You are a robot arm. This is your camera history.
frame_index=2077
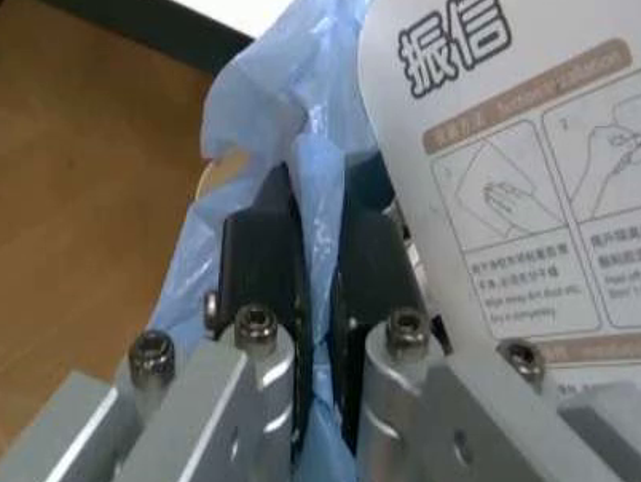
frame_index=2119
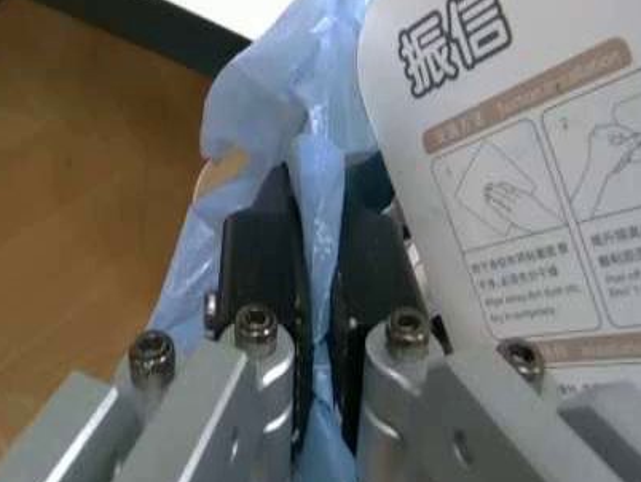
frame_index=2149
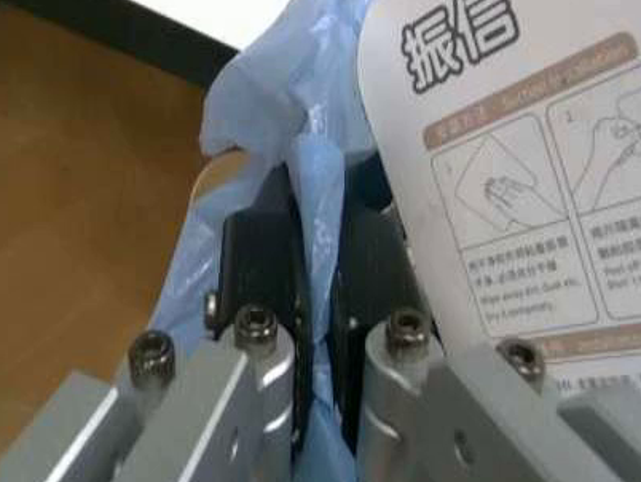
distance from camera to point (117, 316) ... 91.9 centimetres
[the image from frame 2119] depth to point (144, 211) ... 100.1 centimetres
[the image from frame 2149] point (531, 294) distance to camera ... 12.5 centimetres
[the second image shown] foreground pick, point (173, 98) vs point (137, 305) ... Point (137, 305)
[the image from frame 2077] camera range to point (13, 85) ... 94.8 centimetres
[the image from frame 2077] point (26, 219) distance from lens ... 88.4 centimetres
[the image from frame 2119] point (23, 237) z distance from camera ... 87.2 centimetres
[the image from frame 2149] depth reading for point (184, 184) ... 107.0 centimetres
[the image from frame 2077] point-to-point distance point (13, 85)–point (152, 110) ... 27.7 centimetres
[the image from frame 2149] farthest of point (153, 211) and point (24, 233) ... Point (153, 211)
